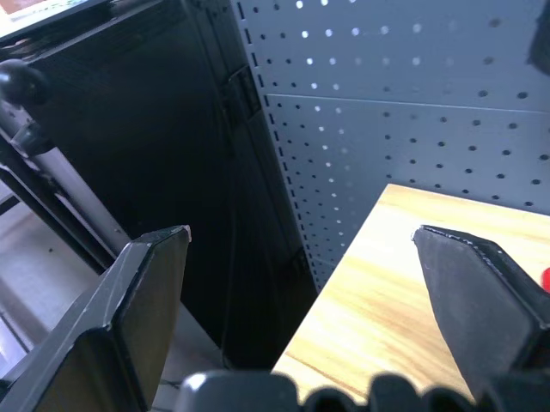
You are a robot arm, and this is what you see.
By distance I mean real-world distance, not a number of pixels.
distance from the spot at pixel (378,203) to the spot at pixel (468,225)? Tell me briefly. About 3.5 inches.
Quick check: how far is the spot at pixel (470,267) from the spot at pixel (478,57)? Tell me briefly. roughly 9.9 inches
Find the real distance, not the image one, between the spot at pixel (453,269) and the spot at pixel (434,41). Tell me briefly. Close to 10.1 inches.
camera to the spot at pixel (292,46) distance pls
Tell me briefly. Approximately 14.4 inches.
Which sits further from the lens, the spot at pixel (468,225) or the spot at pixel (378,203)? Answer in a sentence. That would be the spot at pixel (378,203).
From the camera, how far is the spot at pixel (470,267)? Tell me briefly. Approximately 3.0 inches.
